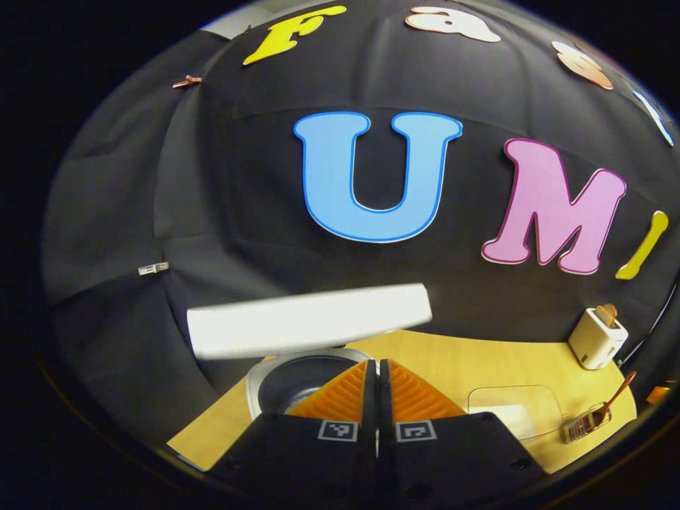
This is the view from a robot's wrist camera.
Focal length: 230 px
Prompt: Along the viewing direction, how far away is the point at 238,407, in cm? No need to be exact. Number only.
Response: 34

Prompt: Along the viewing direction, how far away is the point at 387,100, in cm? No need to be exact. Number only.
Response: 34

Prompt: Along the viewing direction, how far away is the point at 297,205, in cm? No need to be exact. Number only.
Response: 51

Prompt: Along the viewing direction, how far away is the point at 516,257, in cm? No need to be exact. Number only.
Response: 37

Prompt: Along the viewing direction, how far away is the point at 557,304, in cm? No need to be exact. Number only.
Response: 37

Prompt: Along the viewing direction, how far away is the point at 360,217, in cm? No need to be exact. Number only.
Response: 47

